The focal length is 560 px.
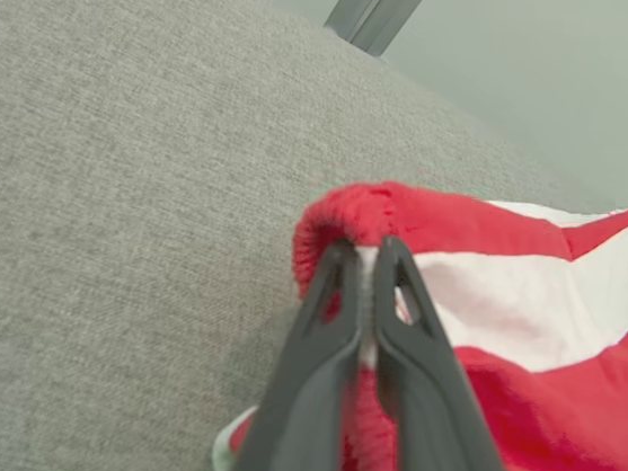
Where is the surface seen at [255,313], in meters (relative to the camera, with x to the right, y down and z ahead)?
(-0.015, 0.021, 0.148)

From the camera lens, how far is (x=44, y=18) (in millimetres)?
179

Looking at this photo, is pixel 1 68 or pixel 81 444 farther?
pixel 1 68

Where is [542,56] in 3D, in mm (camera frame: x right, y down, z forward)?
(271, -211, 626)

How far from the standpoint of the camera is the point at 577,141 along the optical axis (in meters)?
0.713

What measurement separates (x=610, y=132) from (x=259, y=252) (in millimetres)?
690

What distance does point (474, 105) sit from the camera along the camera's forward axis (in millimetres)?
677

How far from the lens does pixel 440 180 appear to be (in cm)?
24.6

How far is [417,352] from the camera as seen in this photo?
7.8cm

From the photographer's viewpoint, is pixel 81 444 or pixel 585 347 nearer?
pixel 81 444

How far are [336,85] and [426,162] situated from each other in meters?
0.056

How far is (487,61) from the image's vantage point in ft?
2.080

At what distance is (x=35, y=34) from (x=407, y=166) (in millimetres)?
148

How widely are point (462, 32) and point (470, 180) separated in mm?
415

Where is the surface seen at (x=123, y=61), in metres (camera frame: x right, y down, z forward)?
(-0.063, -0.058, 0.185)

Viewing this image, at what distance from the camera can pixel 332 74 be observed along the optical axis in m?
0.264

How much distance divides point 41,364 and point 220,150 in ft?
0.293

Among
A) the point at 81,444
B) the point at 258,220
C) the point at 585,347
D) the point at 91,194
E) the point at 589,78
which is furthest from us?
the point at 589,78

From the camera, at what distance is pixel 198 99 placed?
0.630 ft

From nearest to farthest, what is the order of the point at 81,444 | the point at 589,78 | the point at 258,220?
the point at 81,444, the point at 258,220, the point at 589,78

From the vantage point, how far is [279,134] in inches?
7.97

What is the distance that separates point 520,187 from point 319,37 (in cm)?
13.5
